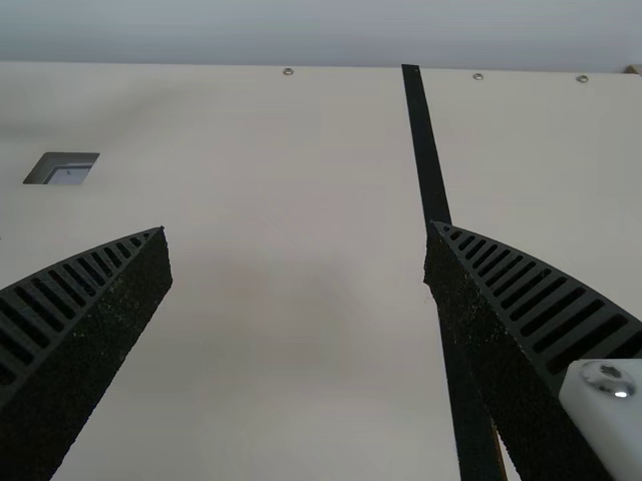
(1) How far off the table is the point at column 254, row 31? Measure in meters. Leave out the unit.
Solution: 0.020
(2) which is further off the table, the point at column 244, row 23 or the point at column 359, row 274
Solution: point at column 244, row 23
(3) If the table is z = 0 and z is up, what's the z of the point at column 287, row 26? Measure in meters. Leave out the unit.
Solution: 0.028
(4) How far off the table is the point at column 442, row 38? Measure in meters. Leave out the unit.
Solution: 0.016
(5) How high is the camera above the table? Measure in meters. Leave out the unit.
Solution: 0.278
